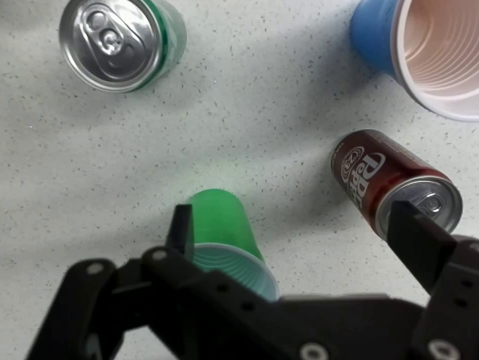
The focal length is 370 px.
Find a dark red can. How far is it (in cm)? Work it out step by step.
Position in the image: (379, 169)
Endpoints: (370, 226), (417, 156)
Apparent span = √((417 - 370)² + (226 - 156)²) = 84 px
True span ≈ 5.8 cm
Depth = focal length × true span / apparent span = 370 × 5.8 / 84 = 25.5 cm
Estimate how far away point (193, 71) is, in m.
0.303
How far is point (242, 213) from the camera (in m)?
0.309
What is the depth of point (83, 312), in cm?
9.0
